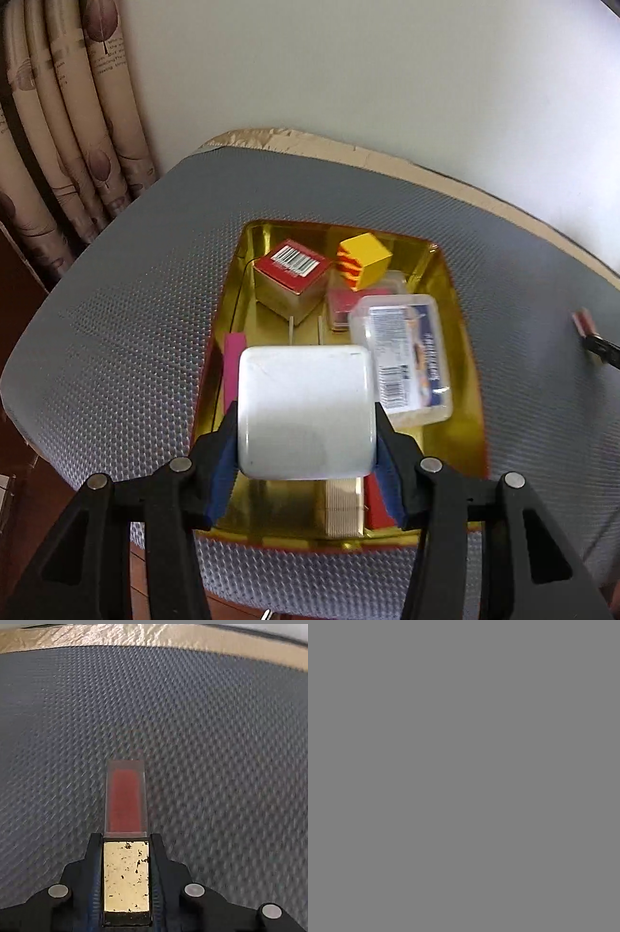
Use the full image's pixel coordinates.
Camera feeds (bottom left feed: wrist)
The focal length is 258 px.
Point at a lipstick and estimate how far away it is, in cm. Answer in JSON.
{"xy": [126, 814], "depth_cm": 10.7}
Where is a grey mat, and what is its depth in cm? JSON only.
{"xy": [273, 764], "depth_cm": 12.9}
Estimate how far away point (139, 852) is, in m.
0.097
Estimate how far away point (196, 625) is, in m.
0.225
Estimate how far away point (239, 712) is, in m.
0.154
